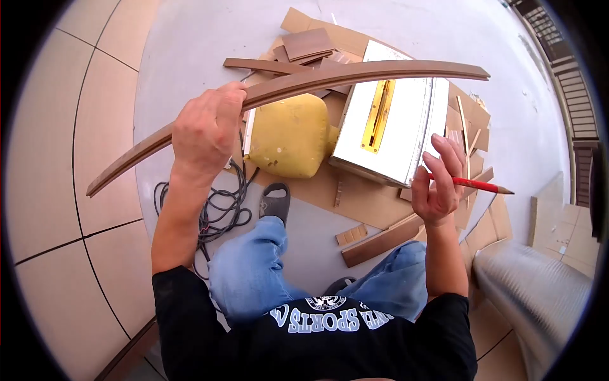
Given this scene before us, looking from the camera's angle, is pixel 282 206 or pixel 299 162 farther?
pixel 282 206

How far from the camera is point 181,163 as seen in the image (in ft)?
0.69

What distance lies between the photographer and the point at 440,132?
45.6cm

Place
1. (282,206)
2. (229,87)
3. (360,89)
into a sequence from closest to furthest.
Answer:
1. (229,87)
2. (360,89)
3. (282,206)

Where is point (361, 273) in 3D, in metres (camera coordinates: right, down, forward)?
(0.234, 0.348, 0.775)

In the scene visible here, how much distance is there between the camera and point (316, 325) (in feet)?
0.85

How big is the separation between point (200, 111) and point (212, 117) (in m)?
0.02

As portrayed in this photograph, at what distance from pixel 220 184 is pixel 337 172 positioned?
0.46 metres

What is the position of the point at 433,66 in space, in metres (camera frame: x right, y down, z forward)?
(0.206, -0.203, 0.218)

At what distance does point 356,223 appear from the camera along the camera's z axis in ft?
2.47

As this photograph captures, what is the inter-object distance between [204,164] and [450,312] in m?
0.47

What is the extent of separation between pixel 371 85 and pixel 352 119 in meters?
0.12

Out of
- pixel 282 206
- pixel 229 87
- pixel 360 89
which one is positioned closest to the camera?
pixel 229 87

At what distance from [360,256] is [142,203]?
1120 mm

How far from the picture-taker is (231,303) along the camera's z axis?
0.805 feet

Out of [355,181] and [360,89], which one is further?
[355,181]

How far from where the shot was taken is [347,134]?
1.514 feet

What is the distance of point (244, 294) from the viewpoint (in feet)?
0.81

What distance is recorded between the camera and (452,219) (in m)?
0.27

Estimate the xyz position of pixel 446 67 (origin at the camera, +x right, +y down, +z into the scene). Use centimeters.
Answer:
(23.6, -21.2, 21.8)

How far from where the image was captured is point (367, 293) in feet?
1.70

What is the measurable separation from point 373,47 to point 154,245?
28.30 inches

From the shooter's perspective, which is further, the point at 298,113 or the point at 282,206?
the point at 282,206
